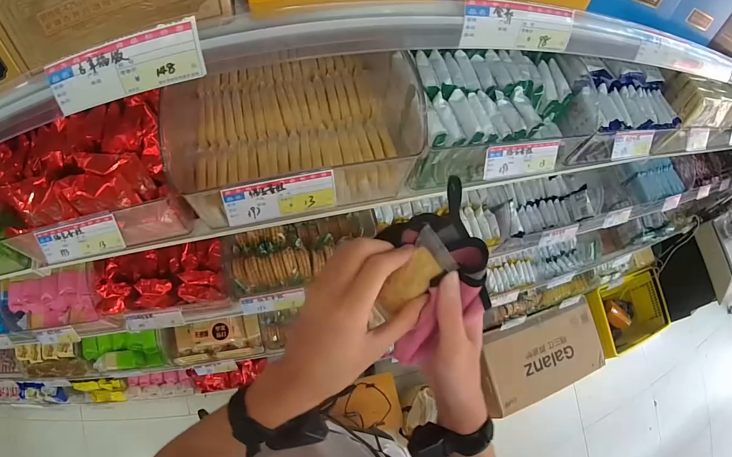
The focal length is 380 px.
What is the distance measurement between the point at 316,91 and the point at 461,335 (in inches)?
13.32

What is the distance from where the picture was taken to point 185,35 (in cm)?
18.1

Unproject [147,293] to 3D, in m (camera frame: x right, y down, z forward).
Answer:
(-0.350, 0.105, 0.535)

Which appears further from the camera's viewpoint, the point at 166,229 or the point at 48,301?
the point at 48,301

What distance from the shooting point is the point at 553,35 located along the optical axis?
0.249 meters

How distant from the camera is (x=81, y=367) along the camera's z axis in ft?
2.434

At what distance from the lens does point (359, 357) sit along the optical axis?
0.283 metres

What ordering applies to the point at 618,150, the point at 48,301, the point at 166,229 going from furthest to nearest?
the point at 48,301
the point at 618,150
the point at 166,229

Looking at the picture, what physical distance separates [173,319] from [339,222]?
347 mm

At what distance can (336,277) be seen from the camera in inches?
10.89

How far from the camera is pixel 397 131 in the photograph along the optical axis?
17.55 inches

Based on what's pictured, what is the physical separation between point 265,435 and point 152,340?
24.05 inches

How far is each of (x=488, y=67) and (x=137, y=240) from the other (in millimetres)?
451

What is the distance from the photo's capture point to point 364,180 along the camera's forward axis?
0.421 metres

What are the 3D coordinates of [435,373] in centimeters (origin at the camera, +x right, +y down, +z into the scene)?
(6.2, 12.5, 31.1)

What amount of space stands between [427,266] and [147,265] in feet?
1.554

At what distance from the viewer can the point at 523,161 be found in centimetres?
40.4

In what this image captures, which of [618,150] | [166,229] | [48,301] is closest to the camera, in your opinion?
[166,229]

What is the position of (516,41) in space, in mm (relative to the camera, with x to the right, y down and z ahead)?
(116, -141, 248)

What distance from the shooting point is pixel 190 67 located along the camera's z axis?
19.9 cm

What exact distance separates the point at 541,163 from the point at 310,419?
0.378 metres

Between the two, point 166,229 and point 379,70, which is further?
point 379,70
